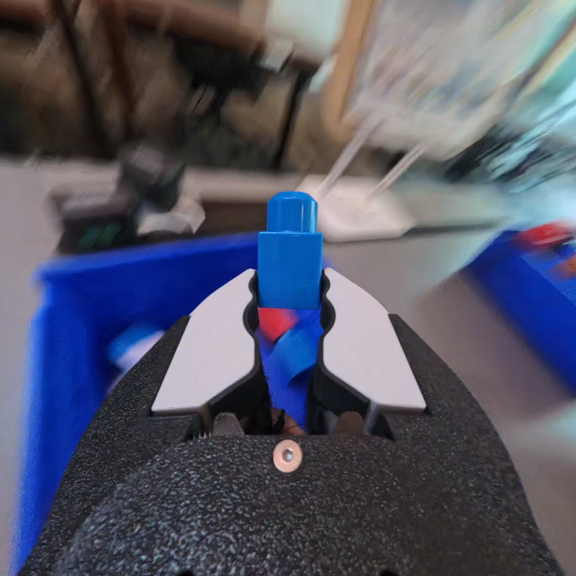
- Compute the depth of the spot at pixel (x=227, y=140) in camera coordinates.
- 205.8 cm
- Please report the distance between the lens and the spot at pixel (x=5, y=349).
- 21.0 cm
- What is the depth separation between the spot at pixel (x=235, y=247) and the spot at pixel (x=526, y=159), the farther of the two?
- 298.4 cm
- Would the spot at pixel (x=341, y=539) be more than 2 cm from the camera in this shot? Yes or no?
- Yes
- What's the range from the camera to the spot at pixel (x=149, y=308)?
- 21.8 cm
